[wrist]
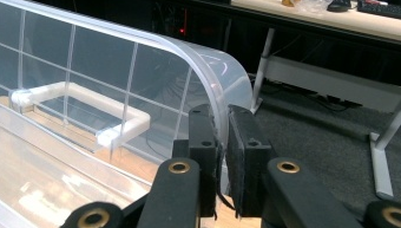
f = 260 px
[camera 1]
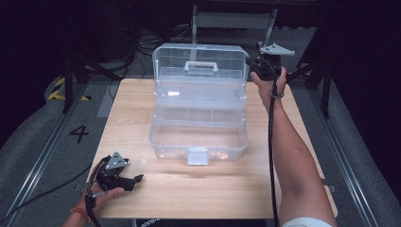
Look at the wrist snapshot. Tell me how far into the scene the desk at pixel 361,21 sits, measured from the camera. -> approx. 88.3 cm
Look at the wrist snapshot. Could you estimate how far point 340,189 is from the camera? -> approx. 123.2 cm
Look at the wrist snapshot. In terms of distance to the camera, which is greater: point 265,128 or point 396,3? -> point 265,128
